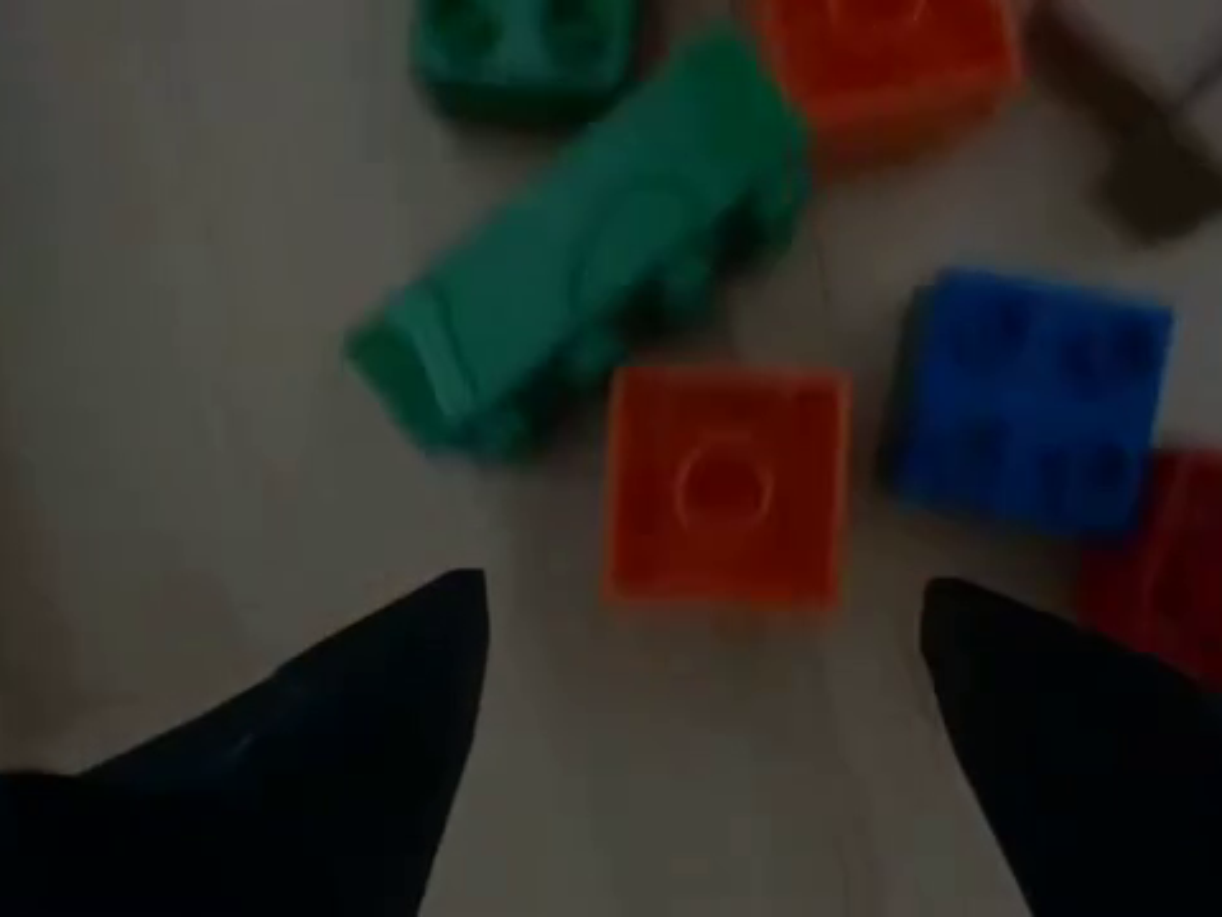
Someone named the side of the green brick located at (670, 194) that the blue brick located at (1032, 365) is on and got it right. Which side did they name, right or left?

Right.

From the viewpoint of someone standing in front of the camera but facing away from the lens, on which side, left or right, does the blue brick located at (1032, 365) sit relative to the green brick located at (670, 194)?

Right.

